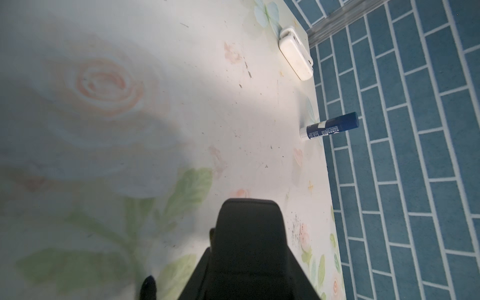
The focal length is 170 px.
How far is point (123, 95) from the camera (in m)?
0.122
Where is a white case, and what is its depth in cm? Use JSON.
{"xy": [295, 53], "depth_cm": 33.5}
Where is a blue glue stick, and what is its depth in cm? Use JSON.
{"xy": [345, 122], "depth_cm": 28.8}
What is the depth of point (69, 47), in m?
0.105
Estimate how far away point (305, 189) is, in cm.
32.4
